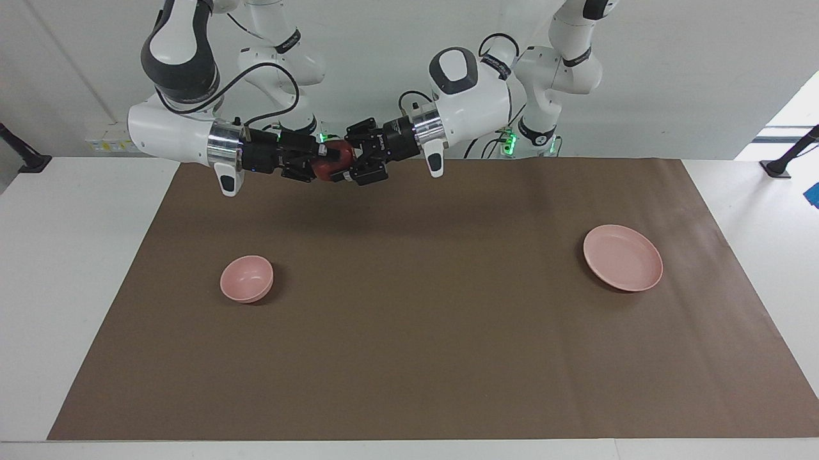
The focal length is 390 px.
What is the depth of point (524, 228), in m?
1.094
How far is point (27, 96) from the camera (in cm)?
175.0
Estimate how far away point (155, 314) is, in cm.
92.7
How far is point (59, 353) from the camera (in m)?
0.866
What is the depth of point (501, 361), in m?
0.873
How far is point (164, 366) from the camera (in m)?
0.855
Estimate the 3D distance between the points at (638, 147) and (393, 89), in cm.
132.7
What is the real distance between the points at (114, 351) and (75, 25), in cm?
136.2
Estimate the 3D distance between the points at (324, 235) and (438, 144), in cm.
50.2
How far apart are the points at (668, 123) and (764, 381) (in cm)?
147.0
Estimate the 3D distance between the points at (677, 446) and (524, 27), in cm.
87.8
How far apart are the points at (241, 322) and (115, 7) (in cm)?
136.0
